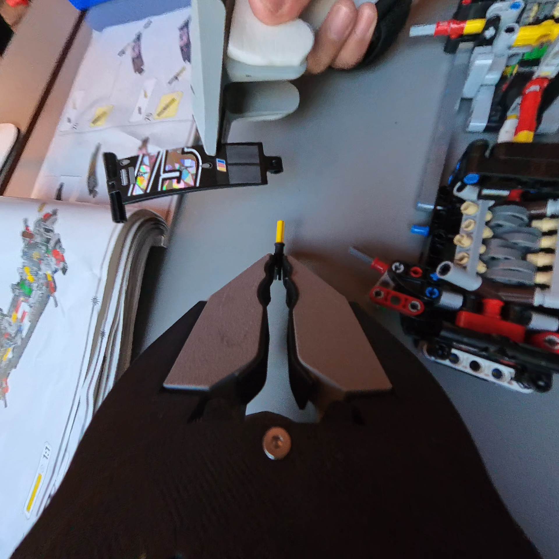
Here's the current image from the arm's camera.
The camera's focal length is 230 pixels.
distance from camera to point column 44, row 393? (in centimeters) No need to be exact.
That's 17 centimeters.

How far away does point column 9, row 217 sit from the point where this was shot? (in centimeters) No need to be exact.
It's 18 centimeters away.

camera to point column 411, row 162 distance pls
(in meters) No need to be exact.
About 0.15 meters.

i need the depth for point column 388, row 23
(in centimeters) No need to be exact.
Estimated at 15 centimeters.

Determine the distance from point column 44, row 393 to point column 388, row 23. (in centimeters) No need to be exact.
They're about 34 centimeters apart.

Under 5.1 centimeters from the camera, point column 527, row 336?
No.

